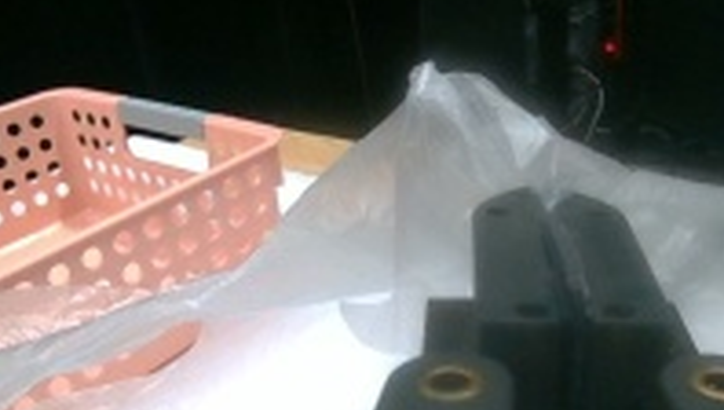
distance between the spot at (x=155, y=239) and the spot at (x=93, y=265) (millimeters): 30
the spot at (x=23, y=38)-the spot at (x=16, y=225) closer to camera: spot at (x=16, y=225)
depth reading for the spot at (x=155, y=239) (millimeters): 368
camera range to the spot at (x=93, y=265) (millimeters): 347
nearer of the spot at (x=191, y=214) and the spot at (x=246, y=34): spot at (x=191, y=214)
